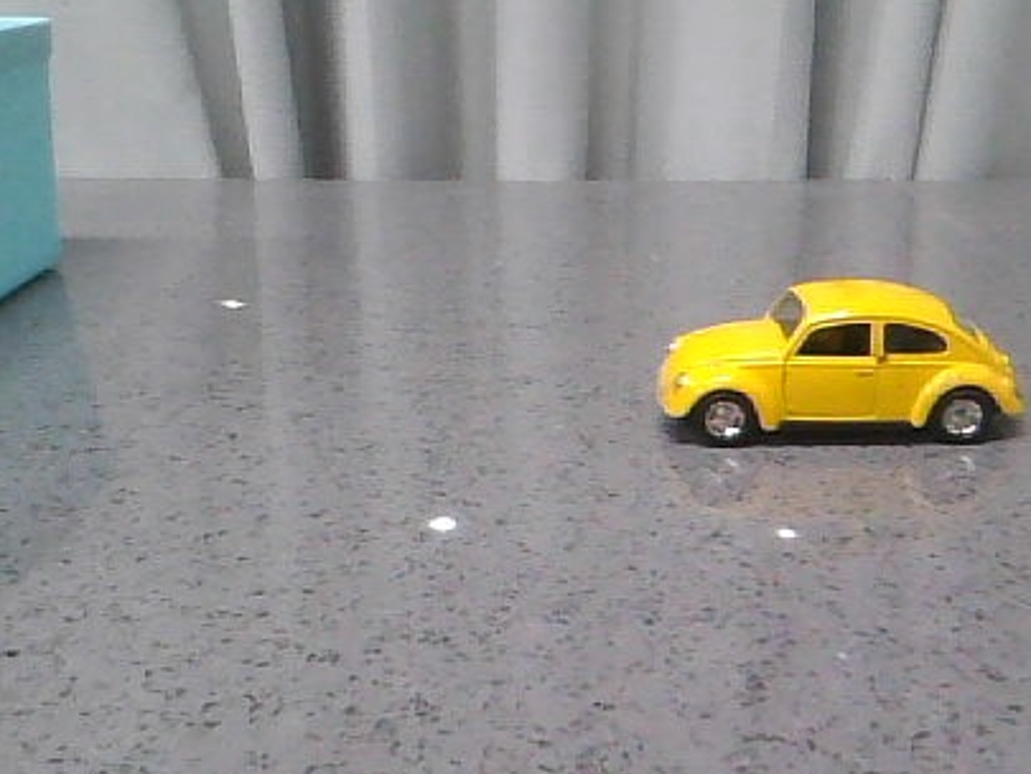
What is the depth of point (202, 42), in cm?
79.0
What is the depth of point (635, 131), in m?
0.80
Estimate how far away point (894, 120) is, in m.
0.74
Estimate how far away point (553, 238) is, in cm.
76.5
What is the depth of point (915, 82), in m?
0.73
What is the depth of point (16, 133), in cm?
49.8
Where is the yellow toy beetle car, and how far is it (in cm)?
(854, 347), 35.4 cm
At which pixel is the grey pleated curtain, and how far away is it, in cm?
(199, 39), 78.9 cm
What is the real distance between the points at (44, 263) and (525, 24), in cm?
32.4
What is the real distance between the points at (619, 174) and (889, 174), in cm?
17.8
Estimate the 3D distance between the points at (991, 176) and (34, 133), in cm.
54.3
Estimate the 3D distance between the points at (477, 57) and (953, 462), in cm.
57.3
